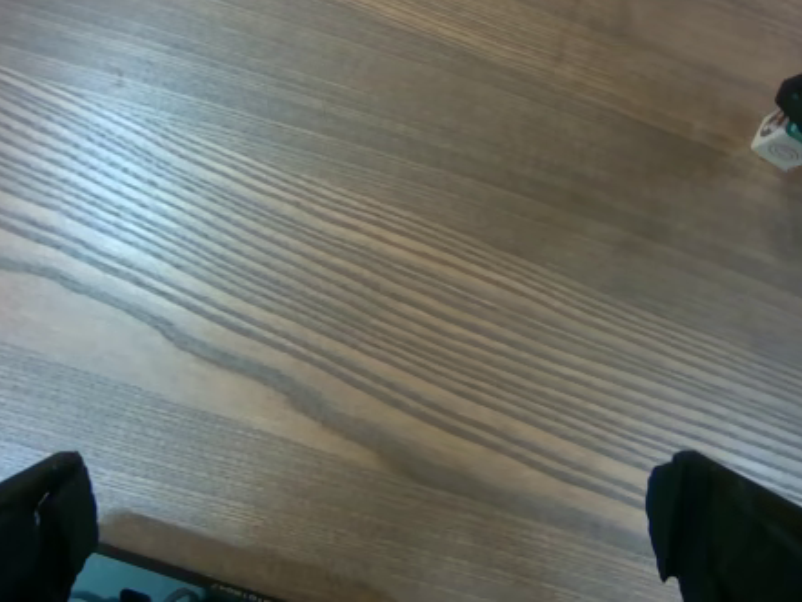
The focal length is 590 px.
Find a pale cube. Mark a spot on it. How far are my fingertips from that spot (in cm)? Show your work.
Where the fingertips would meet: at (377, 484), depth ≈ 9.5 cm
Pale cube: at (781, 137), depth ≈ 37.8 cm
Ahead = object depth - fingertip depth = 37.8 - 9.5 = 28.3 cm
Right of the fingertips ≈ 25.8 cm
Down from the fingertips ≈ -12.3 cm
Total distance = √(ahead² + right² + down²) = √(28.3² + 25.8² + (-12.3)²) = 40.2 cm
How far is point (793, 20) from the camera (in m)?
0.420
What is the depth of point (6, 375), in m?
0.327
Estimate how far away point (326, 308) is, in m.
0.352
